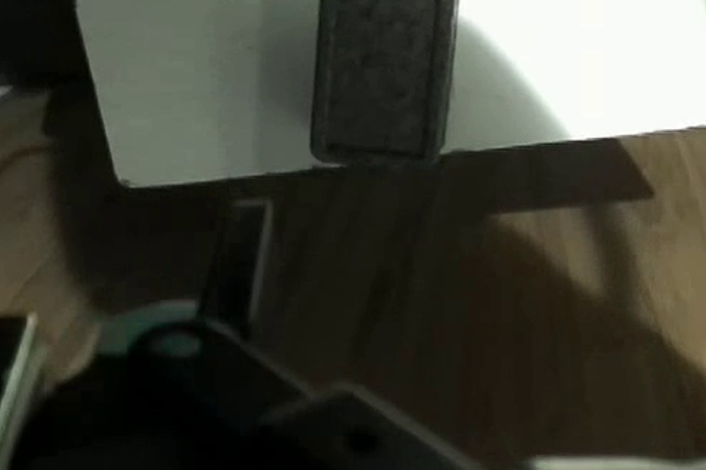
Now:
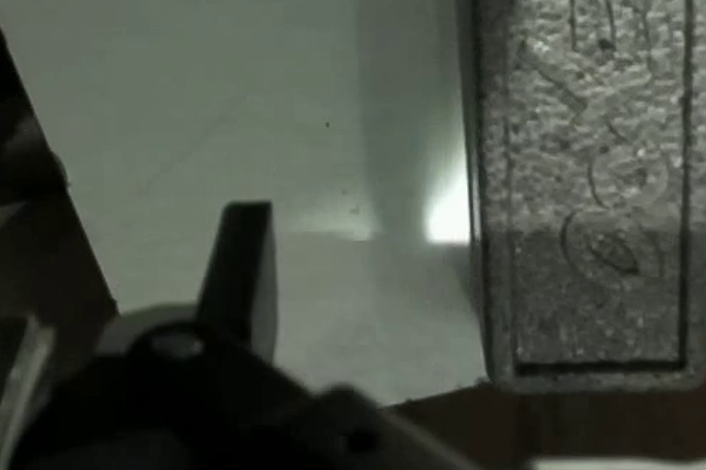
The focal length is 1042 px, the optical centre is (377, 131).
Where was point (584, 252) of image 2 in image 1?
[372, 81]
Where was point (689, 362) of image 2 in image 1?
[426, 155]
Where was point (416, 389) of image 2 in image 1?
[271, 157]
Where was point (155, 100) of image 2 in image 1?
out of view
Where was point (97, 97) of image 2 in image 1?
out of view
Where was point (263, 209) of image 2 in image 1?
on the gripper
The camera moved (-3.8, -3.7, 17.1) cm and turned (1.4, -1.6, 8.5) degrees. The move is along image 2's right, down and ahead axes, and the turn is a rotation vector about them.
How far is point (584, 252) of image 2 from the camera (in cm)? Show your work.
Same point in image 1: (372, 81)
Lens distortion: small
With the camera's turn undone = (372, 81) rotated by (-1.4, 1.6, -8.5) degrees = (396, 106)
Shift in x = 396 − 584 = -188 px
Pixels from centre = 396 − 377 = 19 px
Depth = (focal length × move right − pixels from centre × move ahead) / shift = (1042 × (-3.8) − 19 × 17.1) / (-188) = (-3959.6 − 324.9) / (-188) = -4284.5 / (-188) = 22.8 cm
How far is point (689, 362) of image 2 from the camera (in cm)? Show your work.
Same point in image 1: (426, 155)
Lens distortion: small
With the camera's turn undone = (426, 155) rotated by (-1.4, 1.6, -8.5) degrees = (460, 171)
Shift in x = 460 − 689 = -229 px
Pixels from centre = 460 − 377 = 83 px
Depth = (focal length × move right − pixels from centre × move ahead) / shift = (1042 × (-3.8) − 83 × 17.1) / (-229) = (-3959.6 − 1419.3) / (-229) = -5378.9 / (-229) = 23.5 cm
